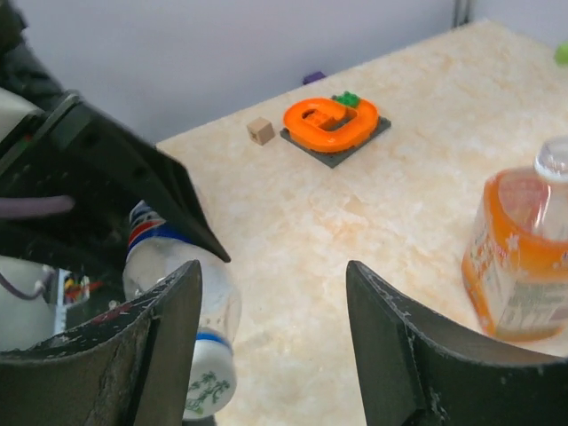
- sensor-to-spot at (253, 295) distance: 0.453 metres
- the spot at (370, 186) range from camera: 0.530 metres
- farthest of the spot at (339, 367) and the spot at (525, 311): The spot at (339, 367)
